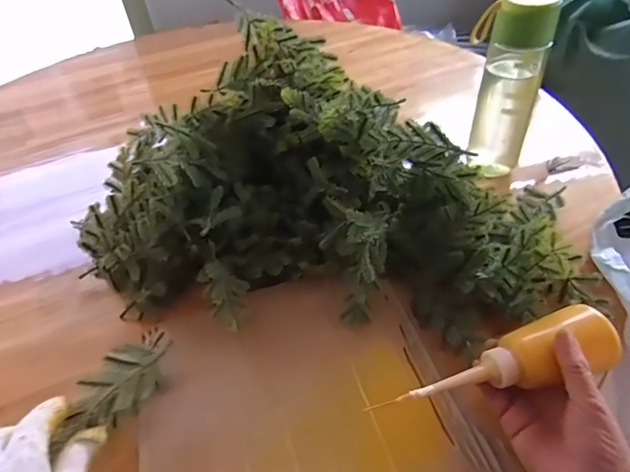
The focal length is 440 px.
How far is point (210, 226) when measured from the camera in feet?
1.486

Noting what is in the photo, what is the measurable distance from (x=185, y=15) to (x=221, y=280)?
1763mm

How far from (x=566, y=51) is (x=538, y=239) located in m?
1.002

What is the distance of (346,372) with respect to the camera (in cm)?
41.2

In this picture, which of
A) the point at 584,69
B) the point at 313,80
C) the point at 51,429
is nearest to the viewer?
the point at 51,429

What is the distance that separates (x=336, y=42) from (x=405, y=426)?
92.2 cm

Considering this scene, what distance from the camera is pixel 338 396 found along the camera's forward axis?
15.62 inches

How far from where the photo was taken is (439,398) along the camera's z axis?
39.4cm

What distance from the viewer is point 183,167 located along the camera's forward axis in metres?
0.450

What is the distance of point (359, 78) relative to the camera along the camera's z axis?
0.843 metres

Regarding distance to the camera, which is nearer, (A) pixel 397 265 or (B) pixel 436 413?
(B) pixel 436 413

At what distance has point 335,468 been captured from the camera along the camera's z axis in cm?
35.7

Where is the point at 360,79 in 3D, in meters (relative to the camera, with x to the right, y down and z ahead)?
(0.086, -0.297, 0.840)

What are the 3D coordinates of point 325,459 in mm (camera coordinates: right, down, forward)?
(8, 183, 361)

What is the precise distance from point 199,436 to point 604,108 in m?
1.240

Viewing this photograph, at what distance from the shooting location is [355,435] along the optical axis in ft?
1.222

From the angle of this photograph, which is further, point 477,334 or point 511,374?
point 477,334

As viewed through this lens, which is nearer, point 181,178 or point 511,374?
point 511,374

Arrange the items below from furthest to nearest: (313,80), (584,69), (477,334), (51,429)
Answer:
1. (584,69)
2. (313,80)
3. (477,334)
4. (51,429)

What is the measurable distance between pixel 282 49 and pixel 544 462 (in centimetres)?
48.6

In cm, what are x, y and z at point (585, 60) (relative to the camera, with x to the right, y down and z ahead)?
(68.3, -44.4, 112.2)

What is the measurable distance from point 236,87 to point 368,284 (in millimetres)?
280

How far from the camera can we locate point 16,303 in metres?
0.570
